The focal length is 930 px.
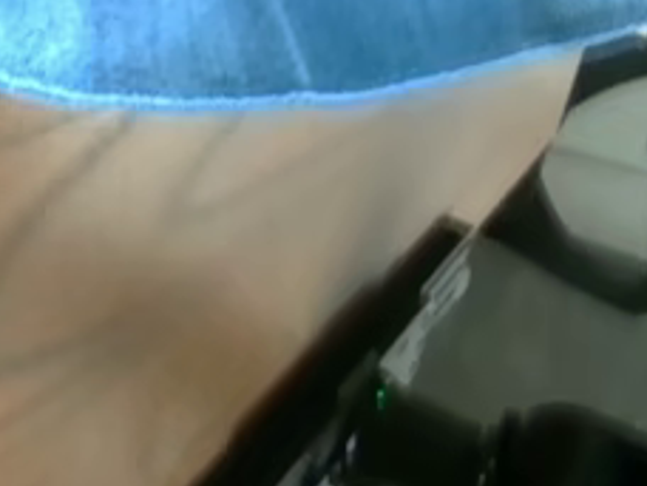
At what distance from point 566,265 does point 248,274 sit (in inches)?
66.53

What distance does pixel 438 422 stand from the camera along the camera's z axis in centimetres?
48.7

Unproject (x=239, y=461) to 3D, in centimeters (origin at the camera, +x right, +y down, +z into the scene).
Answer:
(-4.1, 10.4, 44.0)

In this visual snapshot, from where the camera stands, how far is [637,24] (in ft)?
0.822

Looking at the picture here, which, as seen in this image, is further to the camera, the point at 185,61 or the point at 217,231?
the point at 217,231

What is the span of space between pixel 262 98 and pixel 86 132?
0.178 ft

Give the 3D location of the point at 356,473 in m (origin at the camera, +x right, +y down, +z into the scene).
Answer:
(0.014, 0.118, 0.488)

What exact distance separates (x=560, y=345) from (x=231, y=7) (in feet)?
11.649

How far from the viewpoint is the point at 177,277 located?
1.046 ft

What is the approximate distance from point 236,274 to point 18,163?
16.1 centimetres

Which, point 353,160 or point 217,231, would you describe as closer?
point 217,231

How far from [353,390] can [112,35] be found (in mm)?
350

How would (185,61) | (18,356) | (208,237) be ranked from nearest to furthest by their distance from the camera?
(185,61) < (18,356) < (208,237)

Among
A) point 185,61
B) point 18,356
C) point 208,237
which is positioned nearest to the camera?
point 185,61

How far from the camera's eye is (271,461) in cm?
43.9

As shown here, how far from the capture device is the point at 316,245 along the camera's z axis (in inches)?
17.57

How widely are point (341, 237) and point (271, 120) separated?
145mm

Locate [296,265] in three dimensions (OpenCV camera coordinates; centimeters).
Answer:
(-1.4, 1.0, 43.1)

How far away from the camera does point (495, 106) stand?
0.693 m

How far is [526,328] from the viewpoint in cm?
366.4

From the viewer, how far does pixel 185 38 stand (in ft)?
0.632

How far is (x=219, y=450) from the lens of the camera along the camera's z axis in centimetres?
43.0

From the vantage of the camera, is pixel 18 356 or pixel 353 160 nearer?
pixel 18 356
